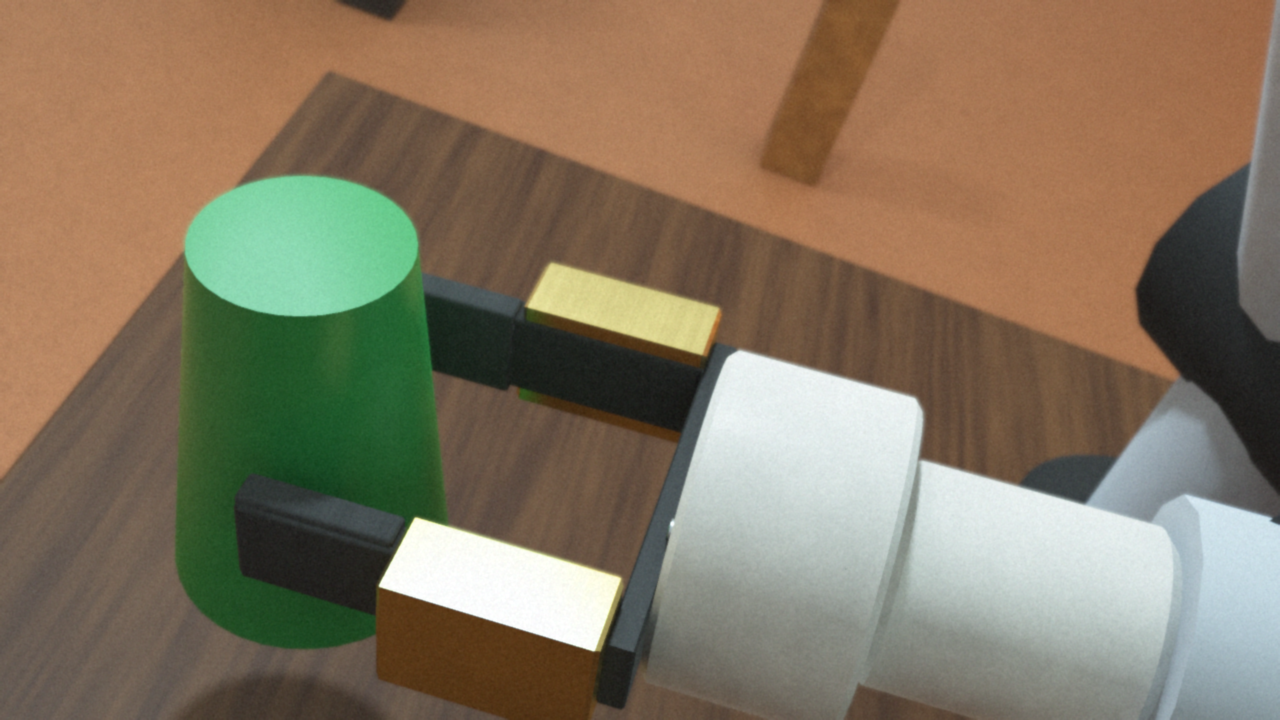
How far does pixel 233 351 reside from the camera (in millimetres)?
280

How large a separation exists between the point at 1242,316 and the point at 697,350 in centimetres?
18.7

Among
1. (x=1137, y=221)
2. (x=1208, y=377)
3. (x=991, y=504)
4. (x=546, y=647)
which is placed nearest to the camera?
(x=546, y=647)

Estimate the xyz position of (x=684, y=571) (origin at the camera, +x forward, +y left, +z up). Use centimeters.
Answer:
(27.4, -0.9, -4.1)

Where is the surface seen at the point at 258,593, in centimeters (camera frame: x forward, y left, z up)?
(31.7, 8.5, -5.2)

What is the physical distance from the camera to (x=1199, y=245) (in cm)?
43.4

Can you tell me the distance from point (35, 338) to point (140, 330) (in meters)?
0.913

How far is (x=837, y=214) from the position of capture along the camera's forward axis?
192.1 cm

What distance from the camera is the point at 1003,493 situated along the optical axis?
294mm

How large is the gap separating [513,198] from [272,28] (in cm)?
134.9

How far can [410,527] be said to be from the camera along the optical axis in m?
0.278

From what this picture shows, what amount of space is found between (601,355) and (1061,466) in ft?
0.824

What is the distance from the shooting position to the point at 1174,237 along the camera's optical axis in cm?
44.2

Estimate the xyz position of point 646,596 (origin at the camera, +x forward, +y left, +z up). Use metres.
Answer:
(0.280, -0.001, -0.046)

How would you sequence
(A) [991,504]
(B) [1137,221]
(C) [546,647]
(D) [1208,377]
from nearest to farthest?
(C) [546,647], (A) [991,504], (D) [1208,377], (B) [1137,221]

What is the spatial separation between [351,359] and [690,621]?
8.4 centimetres

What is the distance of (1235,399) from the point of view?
1.388ft

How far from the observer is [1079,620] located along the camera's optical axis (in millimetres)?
277

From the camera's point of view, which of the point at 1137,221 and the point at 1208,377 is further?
the point at 1137,221

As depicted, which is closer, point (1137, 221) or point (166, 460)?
point (166, 460)

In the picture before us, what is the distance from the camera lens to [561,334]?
1.094ft

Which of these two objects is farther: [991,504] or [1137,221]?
[1137,221]

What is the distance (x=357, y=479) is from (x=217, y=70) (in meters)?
1.541
